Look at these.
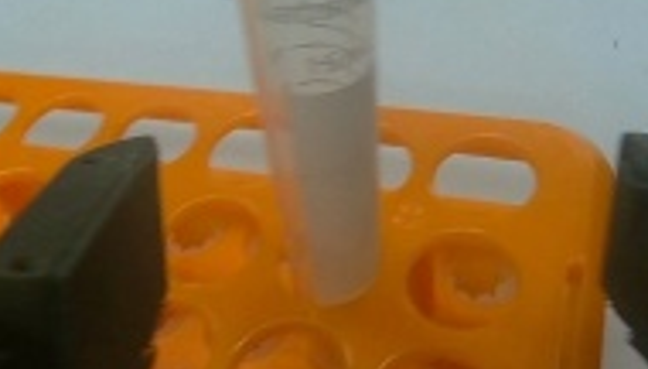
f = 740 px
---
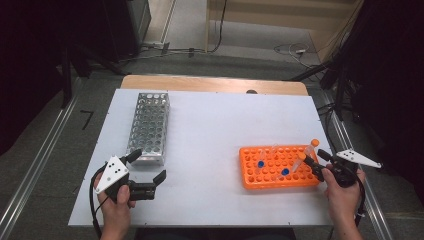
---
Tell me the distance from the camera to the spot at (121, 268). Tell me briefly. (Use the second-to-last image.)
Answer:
The camera is 8.0 centimeters from the spot at (121, 268).
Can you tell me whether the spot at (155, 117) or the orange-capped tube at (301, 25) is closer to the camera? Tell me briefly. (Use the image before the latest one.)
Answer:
The orange-capped tube at (301, 25), I think.
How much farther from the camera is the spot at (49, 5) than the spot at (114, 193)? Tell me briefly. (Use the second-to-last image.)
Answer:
20.5 centimeters.
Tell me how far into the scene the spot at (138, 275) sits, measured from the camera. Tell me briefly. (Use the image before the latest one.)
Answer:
It's about 8.5 centimeters away.
